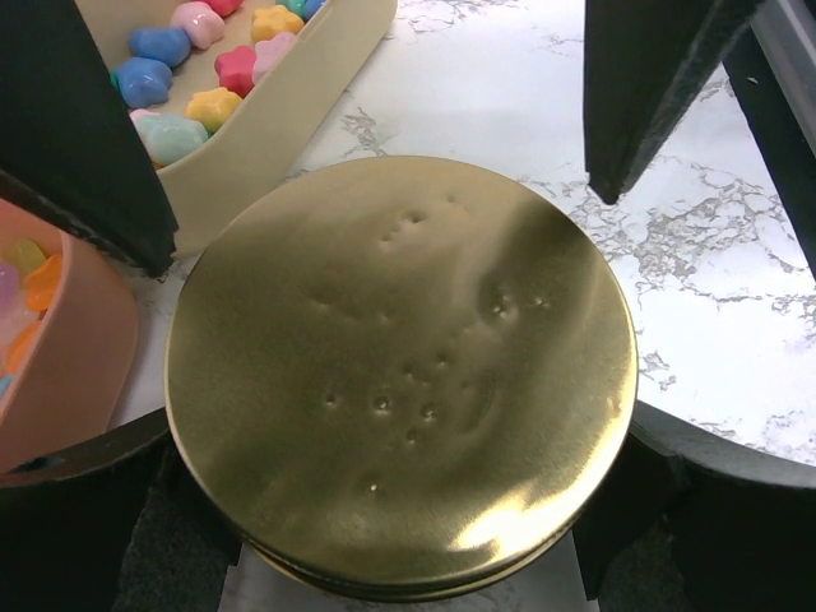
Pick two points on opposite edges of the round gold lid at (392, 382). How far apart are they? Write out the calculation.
Real size: about 7.8 cm
Opposite edges: (228, 517), (580, 230)
Size in pixels = sqrt((580 - 228)^2 + (517 - 230)^2) = 454 px
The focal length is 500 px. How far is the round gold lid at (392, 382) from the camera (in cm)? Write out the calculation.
Distance from the camera = focal length * real size / size in pixels = 500 * 7.8 / 454 = 8.6 cm
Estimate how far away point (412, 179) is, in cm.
10.3
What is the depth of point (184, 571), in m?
0.091
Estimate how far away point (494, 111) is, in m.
0.211
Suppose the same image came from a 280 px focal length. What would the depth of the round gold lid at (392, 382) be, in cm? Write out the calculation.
Distance from the camera = focal length * real size / size in pixels = 280 * 7.8 / 454 = 4.8 cm
